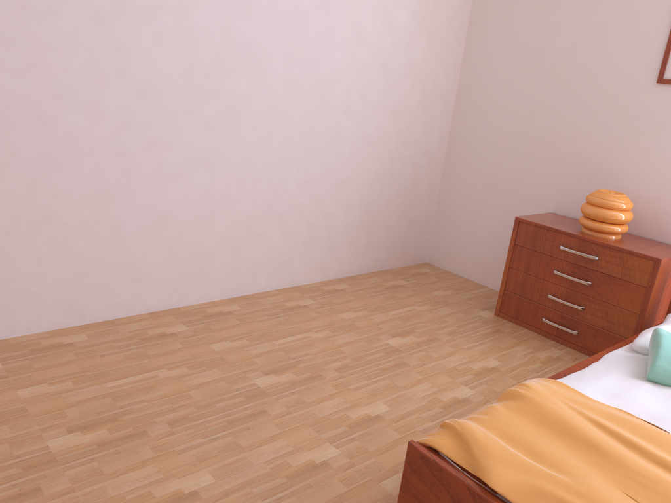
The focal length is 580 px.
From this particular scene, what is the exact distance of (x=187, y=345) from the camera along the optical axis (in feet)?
8.84

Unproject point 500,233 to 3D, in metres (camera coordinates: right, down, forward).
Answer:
(1.12, -0.12, 3.92)

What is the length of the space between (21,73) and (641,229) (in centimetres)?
315

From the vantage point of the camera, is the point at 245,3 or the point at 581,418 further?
the point at 245,3

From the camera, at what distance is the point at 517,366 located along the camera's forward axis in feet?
9.53

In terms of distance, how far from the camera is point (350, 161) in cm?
359

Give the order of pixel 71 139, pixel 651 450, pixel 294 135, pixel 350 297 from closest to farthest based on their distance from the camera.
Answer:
pixel 651 450 < pixel 71 139 < pixel 294 135 < pixel 350 297

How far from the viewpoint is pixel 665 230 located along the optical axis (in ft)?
10.3

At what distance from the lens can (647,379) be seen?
221 cm

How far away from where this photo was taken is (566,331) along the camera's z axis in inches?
126

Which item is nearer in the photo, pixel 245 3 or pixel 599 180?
pixel 245 3

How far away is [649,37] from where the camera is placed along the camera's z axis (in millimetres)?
3111

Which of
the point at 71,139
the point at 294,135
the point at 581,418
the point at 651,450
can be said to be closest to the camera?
the point at 651,450

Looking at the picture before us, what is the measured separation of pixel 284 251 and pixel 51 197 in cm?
134

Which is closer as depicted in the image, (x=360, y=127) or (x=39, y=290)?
(x=39, y=290)

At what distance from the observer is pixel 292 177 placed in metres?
3.34

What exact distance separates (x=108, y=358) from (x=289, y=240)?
1302 millimetres

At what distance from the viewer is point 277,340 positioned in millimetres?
2850

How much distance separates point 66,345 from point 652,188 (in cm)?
308

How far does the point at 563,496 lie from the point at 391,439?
2.65 feet

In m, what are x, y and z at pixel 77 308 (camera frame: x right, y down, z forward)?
(-1.21, 0.27, 2.72)

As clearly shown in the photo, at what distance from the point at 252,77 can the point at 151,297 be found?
1238 mm

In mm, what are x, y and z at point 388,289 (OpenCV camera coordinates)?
(345, 244, 3757)
